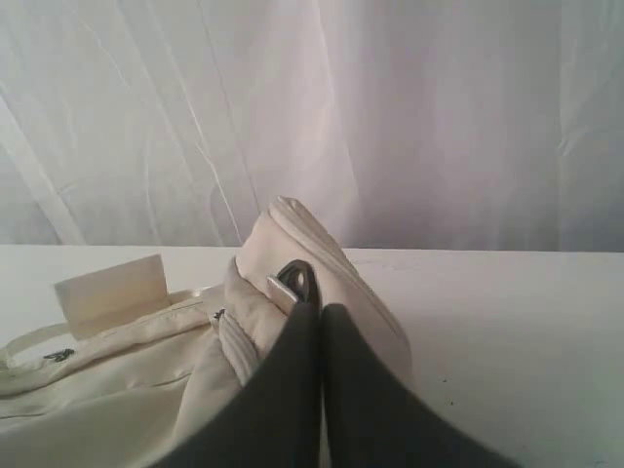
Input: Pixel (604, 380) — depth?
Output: 41.2 centimeters
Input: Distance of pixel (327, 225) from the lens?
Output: 71.3 centimeters
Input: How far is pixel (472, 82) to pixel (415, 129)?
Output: 8.4 centimeters
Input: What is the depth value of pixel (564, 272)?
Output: 53.5 centimeters
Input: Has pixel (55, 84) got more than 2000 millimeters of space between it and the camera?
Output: no
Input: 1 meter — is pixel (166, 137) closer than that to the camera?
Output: yes
